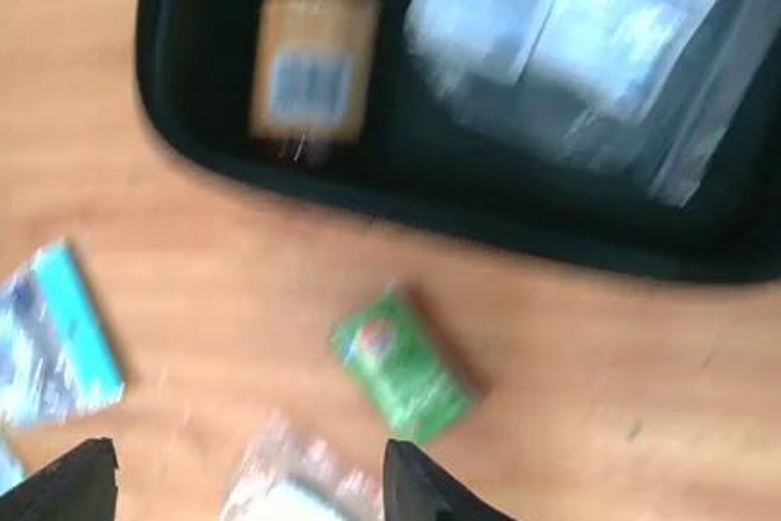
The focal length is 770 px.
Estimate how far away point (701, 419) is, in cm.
29.5
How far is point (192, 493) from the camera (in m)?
0.376
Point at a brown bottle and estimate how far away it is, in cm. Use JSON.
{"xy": [308, 63], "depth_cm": 27.6}
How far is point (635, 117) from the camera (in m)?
0.280
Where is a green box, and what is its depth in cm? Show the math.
Position in the image: (403, 364)
Opposite edges: (363, 307), (447, 428)
Apparent size = √((447 − 363)² + (428 − 307)²) = 147 px
True size ≈ 5.9 cm
Distance = focal length × true size / apparent size = 770 × 5.9 / 147 = 30.9 cm
